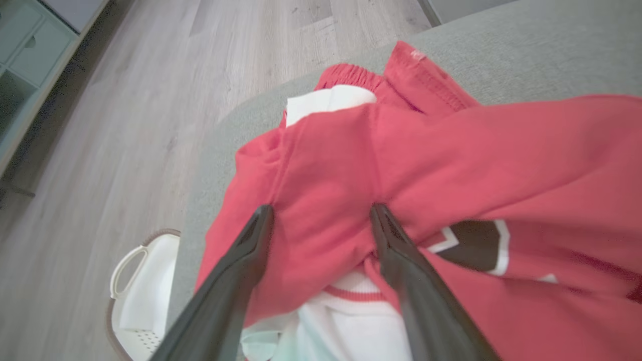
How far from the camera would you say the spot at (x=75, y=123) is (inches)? Approx. 49.5 in.
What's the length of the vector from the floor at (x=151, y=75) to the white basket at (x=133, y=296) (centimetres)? Approx. 113.7 cm.
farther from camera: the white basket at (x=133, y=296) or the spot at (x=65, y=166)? The spot at (x=65, y=166).
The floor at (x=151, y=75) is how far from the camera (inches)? Approx. 46.4 in.
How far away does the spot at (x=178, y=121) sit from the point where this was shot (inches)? Approx. 37.1 in.
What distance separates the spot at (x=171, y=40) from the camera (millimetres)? Approx. 1265 mm.
